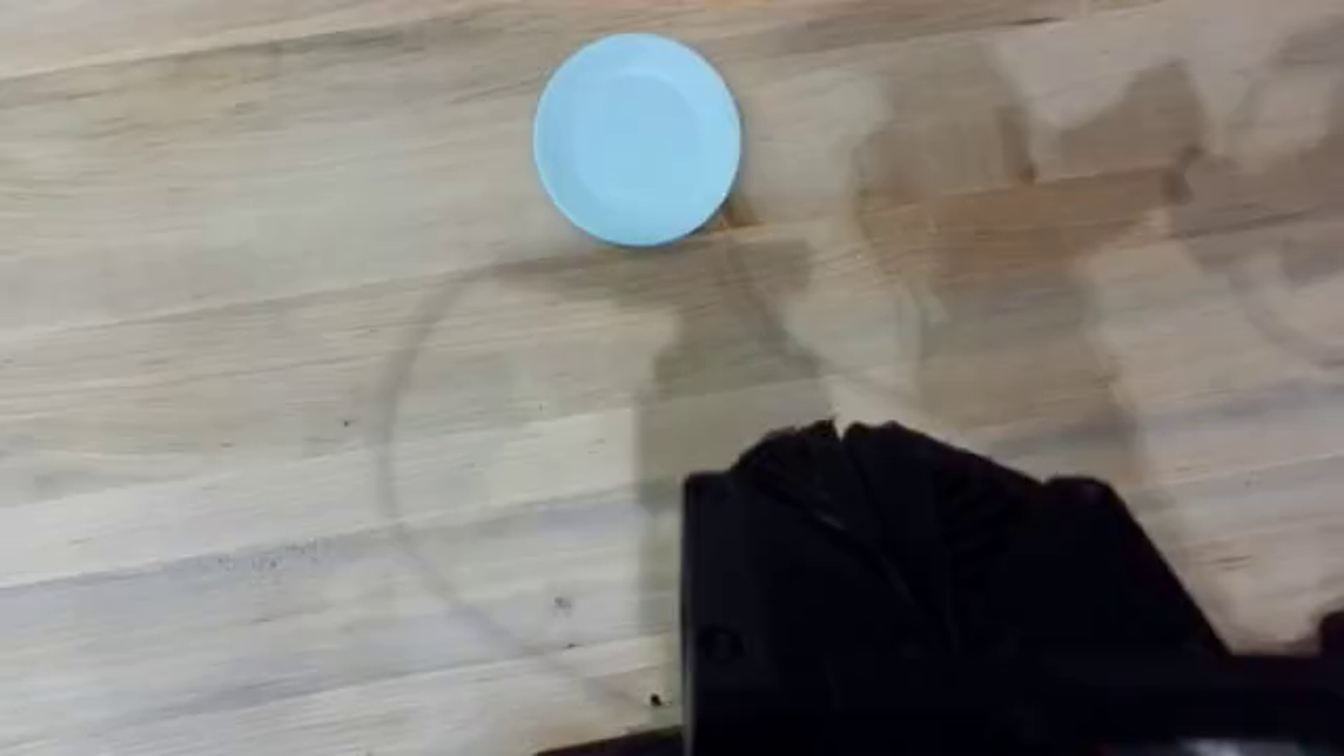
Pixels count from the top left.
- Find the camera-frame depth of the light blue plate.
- 42.6 centimetres.
